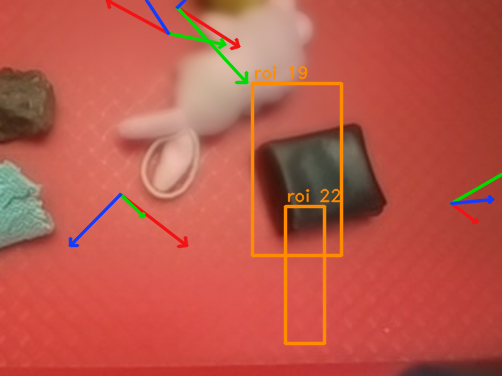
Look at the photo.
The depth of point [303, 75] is 31.3 centimetres.
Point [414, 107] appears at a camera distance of 31.9 centimetres.
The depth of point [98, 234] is 28.3 centimetres.
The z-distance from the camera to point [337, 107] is 31.3 centimetres.
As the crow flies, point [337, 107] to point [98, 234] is 13.0 centimetres.
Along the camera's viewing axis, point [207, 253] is 29.0 centimetres out.
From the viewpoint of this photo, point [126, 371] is 27.2 centimetres away.
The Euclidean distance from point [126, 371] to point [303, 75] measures 16.4 centimetres.
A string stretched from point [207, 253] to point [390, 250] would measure 8.7 centimetres.
